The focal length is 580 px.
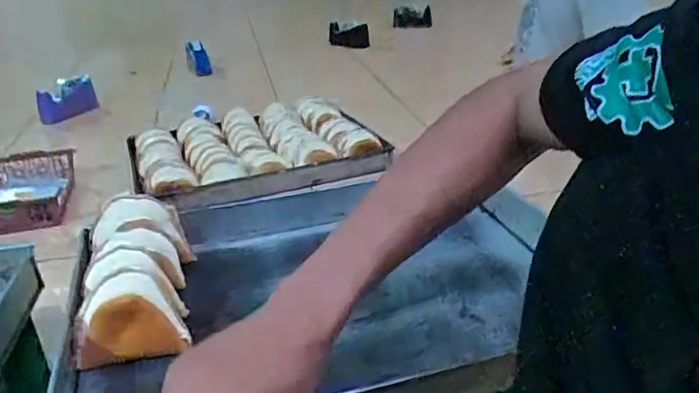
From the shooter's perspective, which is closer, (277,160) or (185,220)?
(185,220)

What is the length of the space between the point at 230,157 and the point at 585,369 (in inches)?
41.58

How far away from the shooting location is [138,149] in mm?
1517

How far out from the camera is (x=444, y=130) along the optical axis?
427 mm

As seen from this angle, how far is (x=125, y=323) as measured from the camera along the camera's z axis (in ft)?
2.044

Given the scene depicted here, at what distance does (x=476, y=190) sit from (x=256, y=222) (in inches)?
19.22

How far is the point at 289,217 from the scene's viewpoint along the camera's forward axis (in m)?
0.873

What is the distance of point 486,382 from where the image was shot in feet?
1.870

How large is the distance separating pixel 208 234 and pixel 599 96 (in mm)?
641

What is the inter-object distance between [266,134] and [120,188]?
41.0cm

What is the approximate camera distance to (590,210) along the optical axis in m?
0.358

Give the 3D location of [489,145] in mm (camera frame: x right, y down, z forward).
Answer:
(101, -37, 419)

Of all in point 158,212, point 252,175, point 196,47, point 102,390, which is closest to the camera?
point 102,390

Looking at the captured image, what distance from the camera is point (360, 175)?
143.8 cm

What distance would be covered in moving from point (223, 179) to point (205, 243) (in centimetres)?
50.0

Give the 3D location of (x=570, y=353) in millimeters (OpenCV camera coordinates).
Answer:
(154, 109, 402)

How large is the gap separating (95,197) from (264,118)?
0.491m

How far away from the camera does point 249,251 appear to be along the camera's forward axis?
0.853 meters

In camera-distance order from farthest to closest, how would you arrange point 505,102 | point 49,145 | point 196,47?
point 196,47
point 49,145
point 505,102

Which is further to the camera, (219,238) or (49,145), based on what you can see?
(49,145)

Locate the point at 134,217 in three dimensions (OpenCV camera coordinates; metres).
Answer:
(-0.290, 0.028, 0.780)

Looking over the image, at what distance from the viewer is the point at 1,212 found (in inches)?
47.83

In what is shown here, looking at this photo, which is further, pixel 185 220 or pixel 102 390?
pixel 185 220
